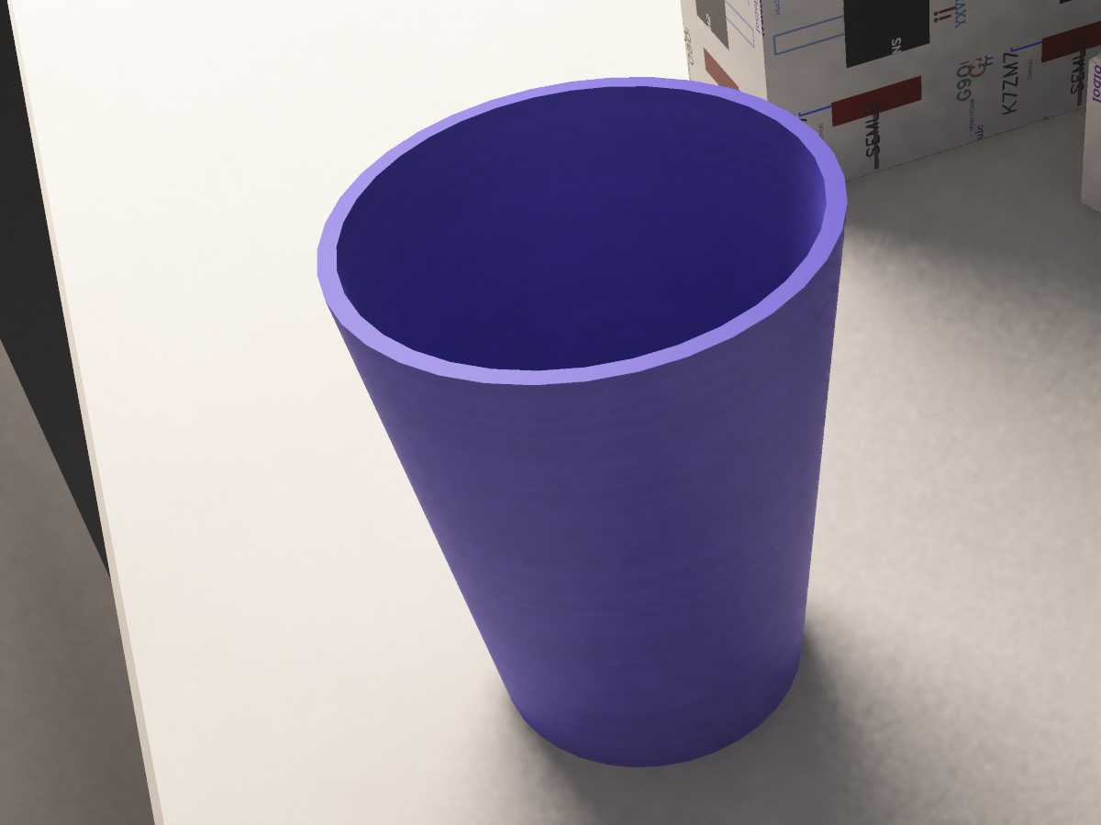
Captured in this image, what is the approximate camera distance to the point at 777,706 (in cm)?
30.2

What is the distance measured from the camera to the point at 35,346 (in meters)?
1.805

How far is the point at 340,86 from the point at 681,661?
278 mm

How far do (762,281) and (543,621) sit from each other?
68mm

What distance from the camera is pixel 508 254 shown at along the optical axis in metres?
0.296

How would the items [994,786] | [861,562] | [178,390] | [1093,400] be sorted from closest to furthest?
[994,786] < [861,562] < [1093,400] < [178,390]

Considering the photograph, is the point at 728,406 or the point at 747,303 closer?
the point at 728,406

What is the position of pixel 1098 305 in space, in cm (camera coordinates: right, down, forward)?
(12.0, -2.3, 37.3)

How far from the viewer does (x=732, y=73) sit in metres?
0.421

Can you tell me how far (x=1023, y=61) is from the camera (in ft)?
1.370

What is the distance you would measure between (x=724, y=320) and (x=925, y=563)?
65 millimetres

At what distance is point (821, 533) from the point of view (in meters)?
0.333

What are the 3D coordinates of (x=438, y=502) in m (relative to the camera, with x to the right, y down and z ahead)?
(-0.017, 0.014, 0.261)

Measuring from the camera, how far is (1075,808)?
27.7cm

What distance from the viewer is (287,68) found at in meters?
0.516

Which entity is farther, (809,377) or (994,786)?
(994,786)

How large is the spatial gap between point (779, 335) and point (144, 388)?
212mm
